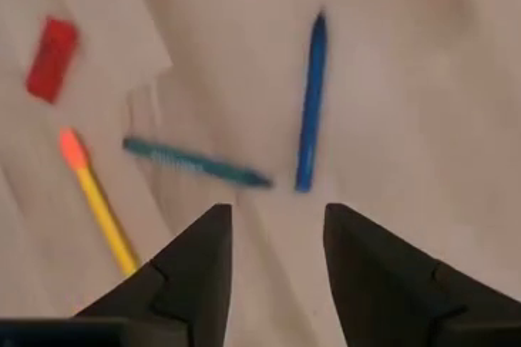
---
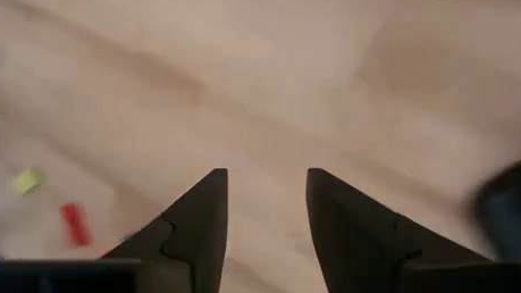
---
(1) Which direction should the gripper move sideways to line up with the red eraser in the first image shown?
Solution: left
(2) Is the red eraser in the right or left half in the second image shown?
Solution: left
